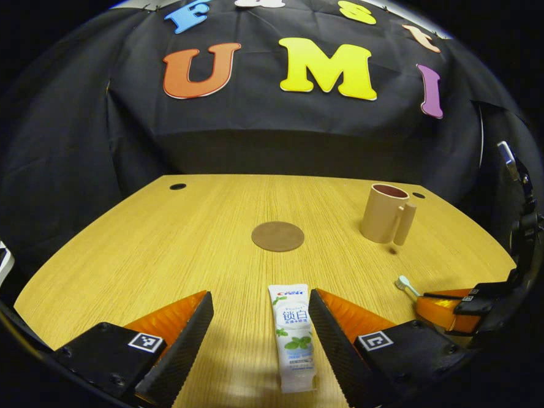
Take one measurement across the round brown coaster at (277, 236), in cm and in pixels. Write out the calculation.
True size ~ 8.6 cm
Opposite edges: (251, 236), (304, 236)
Size in pixels = 304 - 251 = 53 px
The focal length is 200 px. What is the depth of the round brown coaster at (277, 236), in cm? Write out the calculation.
Depth = focal length * true size / size in pixels = 200 * 8.6 / 53 = 32.5 cm
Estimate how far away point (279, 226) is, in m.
0.346
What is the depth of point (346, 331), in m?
0.082
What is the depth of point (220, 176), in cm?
62.1
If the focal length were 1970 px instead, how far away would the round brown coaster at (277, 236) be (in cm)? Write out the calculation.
Depth = focal length * true size / size in pixels = 1970 * 8.6 / 53 = 319.7 cm
